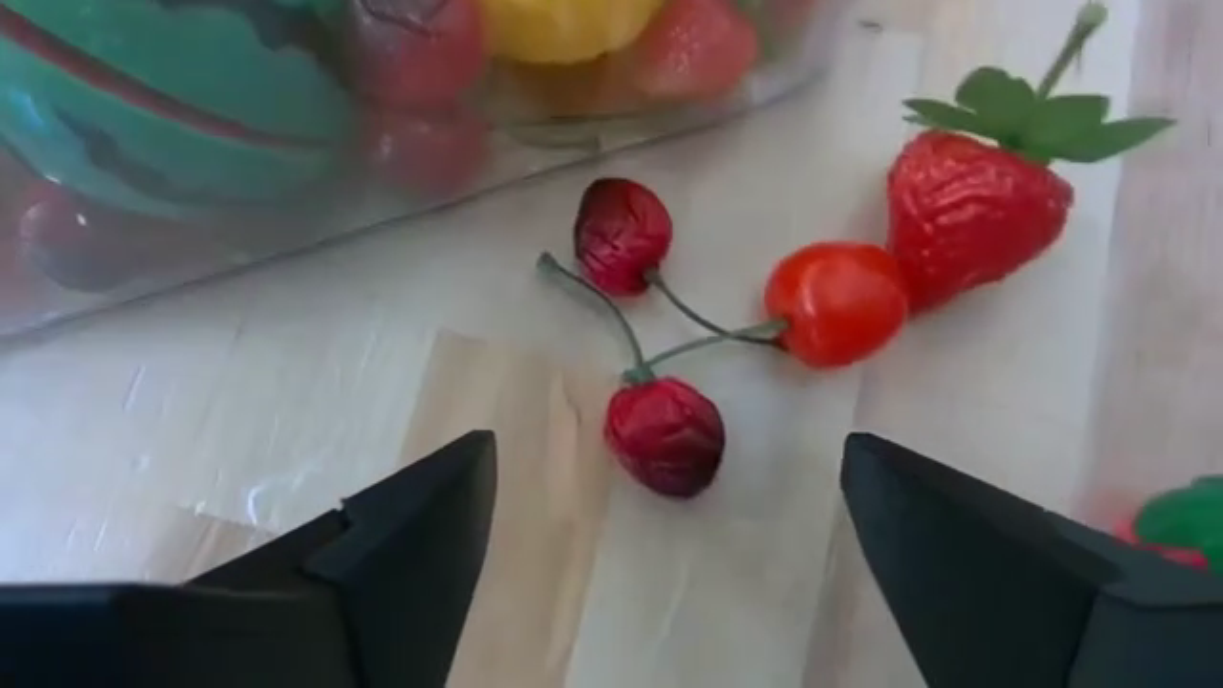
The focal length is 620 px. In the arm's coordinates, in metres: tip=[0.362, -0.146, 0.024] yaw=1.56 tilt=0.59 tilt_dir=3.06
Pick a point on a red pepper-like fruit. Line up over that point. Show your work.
Red pepper-like fruit: pixel (664, 430)
Spot straight below the gripper: (674, 458)
Error right in the image ≈ -0.002 m
Error up in the image ≈ 0.005 m
Image right, in the arm's axes = (cos(yaw), sin(yaw)) = (cos(1.56), sin(1.56)) = (0.011, 1.000)
Image up, in the arm's axes = (-sin(yaw), cos(yaw)) = (-1.000, 0.011)
Move = error right × image right + error up × image up = -0.002 × (0.011, 1.000) + 0.005 × (-1.000, 0.011) = (-0.005, -0.002) m
Target = tip + move = (0.362, -0.146) + (-0.005, -0.002) = (0.357, -0.148) m
Length of the move = √((-0.005)² + (-0.002)²) = 0.005 m
Lined up already (within 0.02 m)? 0.005 < 0.02, so yes
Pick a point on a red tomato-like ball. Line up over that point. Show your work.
Red tomato-like ball: pixel (834, 293)
Spot straight below the gripper: (674, 458)
Error right in the image ≈ 0.029 m
Error up in the image ≈ 0.029 m
Image right, in the arm's axes = (cos(yaw), sin(yaw)) = (cos(1.56), sin(1.56)) = (0.011, 1.000)
Image up, in the arm's axes = (-sin(yaw), cos(yaw)) = (-1.000, 0.011)
Move = error right × image right + error up × image up = 0.029 × (0.011, 1.000) + 0.029 × (-1.000, 0.011) = (-0.029, 0.029) m
Target = tip + move = (0.362, -0.146) + (-0.029, 0.029) = (0.333, -0.117) m
Length of the move = √((-0.029)² + 0.029²) = 0.041 m
Lined up already (within 0.02 m)? 0.041 ≥ 0.02, so no
